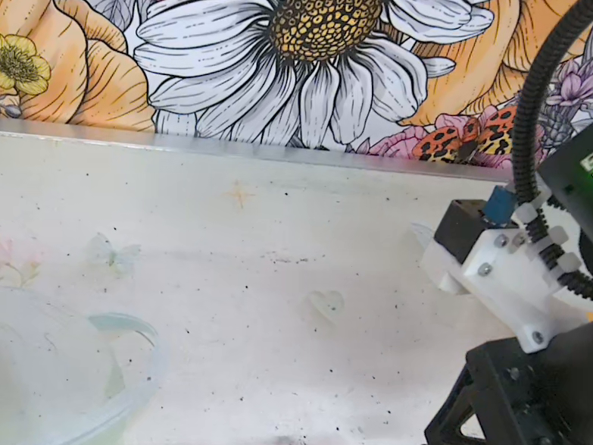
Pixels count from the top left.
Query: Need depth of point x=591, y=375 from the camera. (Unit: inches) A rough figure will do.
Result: 10 in
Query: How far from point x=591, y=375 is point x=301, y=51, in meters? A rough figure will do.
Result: 0.39 m
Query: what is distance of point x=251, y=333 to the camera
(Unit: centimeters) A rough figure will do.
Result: 42 cm
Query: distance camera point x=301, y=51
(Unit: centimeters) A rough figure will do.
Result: 54 cm
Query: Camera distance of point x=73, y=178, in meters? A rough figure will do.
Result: 0.45 m
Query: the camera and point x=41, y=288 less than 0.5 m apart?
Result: Yes
